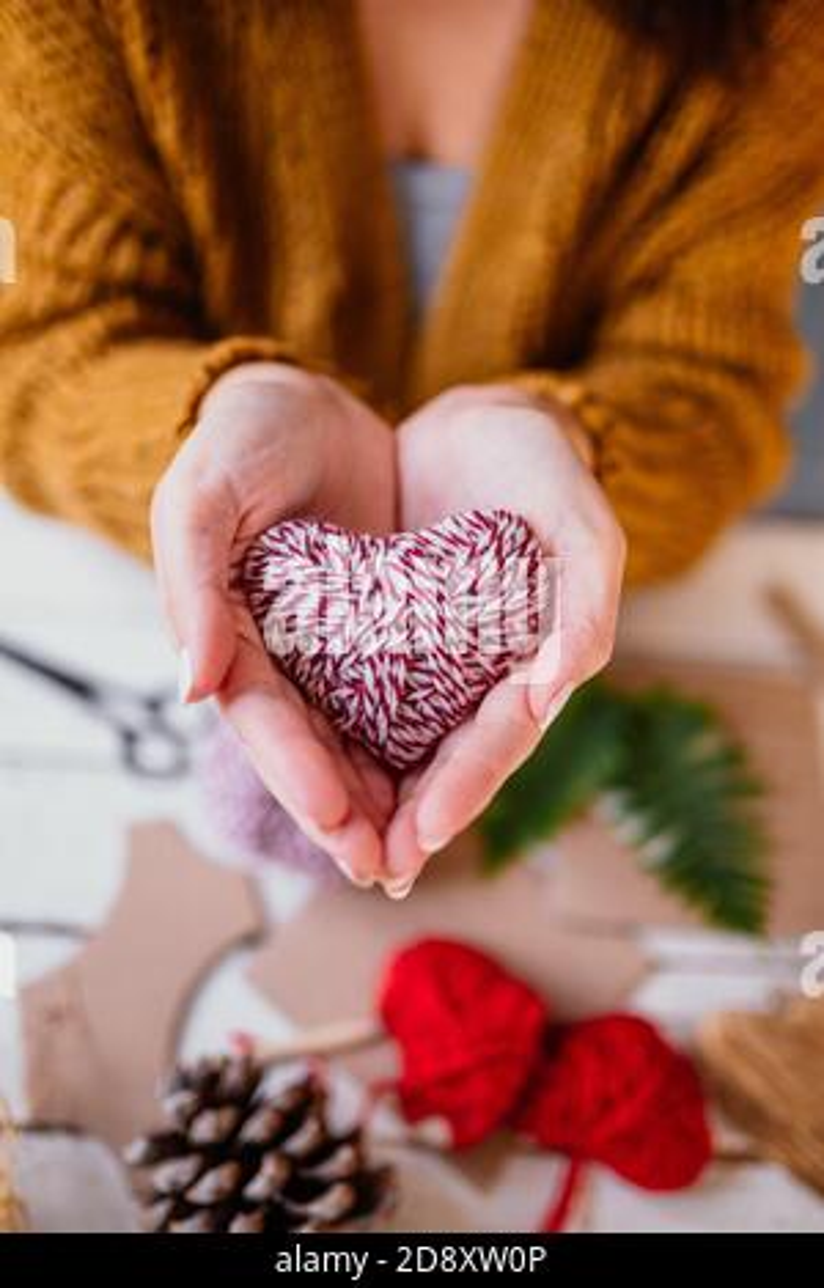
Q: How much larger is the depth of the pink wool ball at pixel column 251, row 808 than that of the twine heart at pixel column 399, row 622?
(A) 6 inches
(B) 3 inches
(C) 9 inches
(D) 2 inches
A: (A)
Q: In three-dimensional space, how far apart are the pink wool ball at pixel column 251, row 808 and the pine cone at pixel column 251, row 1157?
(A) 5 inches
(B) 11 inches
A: (A)
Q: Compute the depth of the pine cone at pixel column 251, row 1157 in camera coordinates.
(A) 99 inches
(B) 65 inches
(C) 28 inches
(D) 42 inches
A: (C)
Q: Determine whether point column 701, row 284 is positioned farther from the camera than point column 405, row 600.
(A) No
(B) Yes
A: (B)
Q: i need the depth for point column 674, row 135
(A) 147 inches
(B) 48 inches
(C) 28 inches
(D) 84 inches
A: (C)
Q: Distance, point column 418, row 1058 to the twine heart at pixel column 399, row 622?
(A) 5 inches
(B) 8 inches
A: (B)
